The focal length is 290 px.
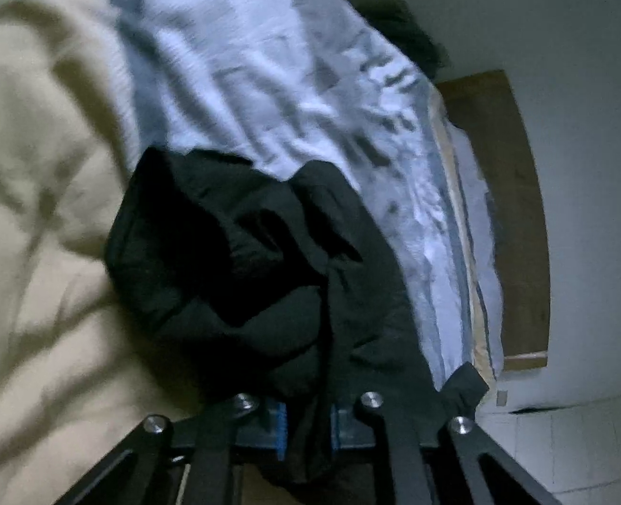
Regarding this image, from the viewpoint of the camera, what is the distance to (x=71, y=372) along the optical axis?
83mm

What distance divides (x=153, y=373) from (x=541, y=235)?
72.03 inches

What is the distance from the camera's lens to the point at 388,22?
1.103 m

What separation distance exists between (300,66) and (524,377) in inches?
90.70

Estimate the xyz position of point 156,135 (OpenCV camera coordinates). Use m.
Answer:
(-0.080, -0.062, 0.129)

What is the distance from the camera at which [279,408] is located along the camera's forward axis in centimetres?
8.2

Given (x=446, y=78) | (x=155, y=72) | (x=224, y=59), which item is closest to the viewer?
(x=155, y=72)

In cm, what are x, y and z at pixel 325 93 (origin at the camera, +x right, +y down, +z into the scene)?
(1.6, -16.7, 27.6)

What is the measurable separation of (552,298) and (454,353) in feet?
4.067

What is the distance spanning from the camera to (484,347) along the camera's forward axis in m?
1.289

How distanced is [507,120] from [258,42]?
1.633 metres

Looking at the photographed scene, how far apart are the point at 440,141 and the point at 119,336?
129.0 cm

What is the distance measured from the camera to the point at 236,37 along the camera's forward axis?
0.177m

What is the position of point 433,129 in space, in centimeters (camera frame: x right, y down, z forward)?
(47.6, -48.5, 100.4)

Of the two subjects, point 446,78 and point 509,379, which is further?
point 509,379

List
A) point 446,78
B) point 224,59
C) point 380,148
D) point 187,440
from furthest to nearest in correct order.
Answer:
point 446,78, point 380,148, point 224,59, point 187,440

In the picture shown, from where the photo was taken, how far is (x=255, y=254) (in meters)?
0.103

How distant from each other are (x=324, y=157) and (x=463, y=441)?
0.239 metres

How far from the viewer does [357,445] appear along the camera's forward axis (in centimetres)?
6.7

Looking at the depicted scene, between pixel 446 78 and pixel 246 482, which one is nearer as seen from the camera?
pixel 246 482

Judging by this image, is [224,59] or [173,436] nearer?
[173,436]

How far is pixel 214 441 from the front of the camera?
0.061 m

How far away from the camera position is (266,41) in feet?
0.670
